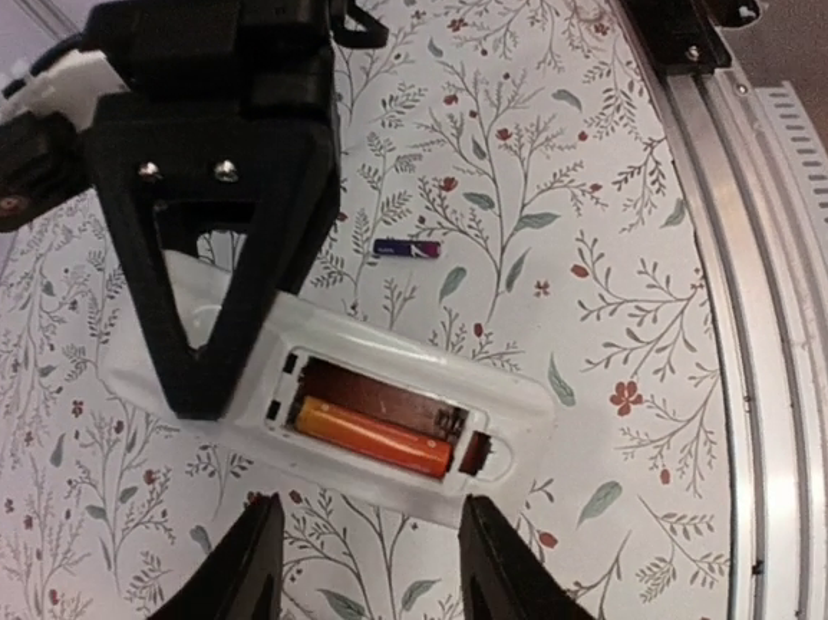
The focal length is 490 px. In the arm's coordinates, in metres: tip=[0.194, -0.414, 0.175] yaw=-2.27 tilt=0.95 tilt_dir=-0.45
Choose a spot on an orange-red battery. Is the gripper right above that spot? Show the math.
Orange-red battery: pixel (405, 448)
Going straight down, the gripper lands at: (412, 517)
Gap right in the image: about 0.001 m
Gap up in the image: about 0.018 m
Image right, in the arm's axes = (cos(yaw), sin(yaw)) = (cos(-2.27), sin(-2.27)) = (-0.644, -0.765)
Image up, in the arm's axes = (-sin(yaw), cos(yaw)) = (0.765, -0.644)
Move = gap right * image right + gap up * image up = 0.001 * (-0.644, -0.765) + 0.018 * (0.765, -0.644) = (0.013, -0.012) m
Target = tip + move = (0.194, -0.414) + (0.013, -0.012) = (0.207, -0.426) m
Length of the move = sqrt(0.013^2 + (-0.012)^2) = 0.018 m
Lined up (within 0.02 m)? 0.018 < 0.02, so yes
